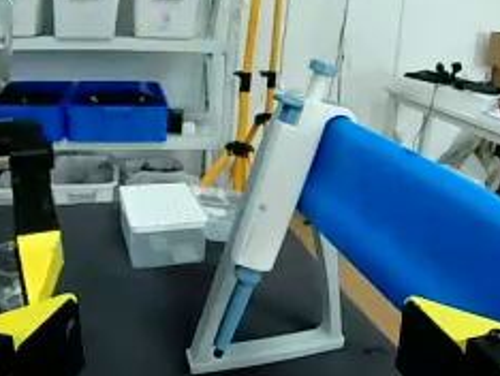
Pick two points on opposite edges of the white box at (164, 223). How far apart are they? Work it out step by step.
Actual span ≈ 10.8 cm
Edges: (122, 227), (205, 221)
Apparent span = sqrt((205 - 122)^2 + (227 - 221)^2) = 83 px
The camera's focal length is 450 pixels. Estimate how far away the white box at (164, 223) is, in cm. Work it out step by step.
Depth = focal length * actual span / apparent span = 450 * 10.8 / 83 = 58.6 cm
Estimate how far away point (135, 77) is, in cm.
230.6
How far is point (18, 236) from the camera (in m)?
0.18
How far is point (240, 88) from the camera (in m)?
1.81
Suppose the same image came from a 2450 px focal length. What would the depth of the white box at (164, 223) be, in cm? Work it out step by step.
Depth = focal length * actual span / apparent span = 2450 * 10.8 / 83 = 318.8 cm
